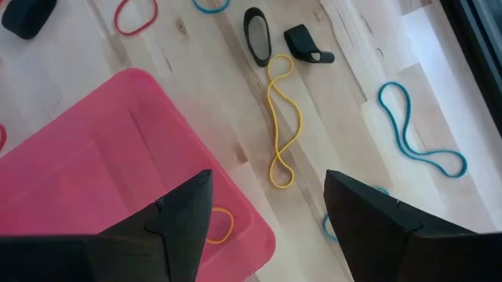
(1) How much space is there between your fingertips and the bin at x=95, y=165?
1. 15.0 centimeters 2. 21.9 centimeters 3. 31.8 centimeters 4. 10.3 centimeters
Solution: 2.
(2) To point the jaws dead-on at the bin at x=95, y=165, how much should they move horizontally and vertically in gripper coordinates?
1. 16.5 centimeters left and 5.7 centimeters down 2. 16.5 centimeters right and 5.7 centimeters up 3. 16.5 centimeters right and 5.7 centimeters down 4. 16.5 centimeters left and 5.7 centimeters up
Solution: 1.
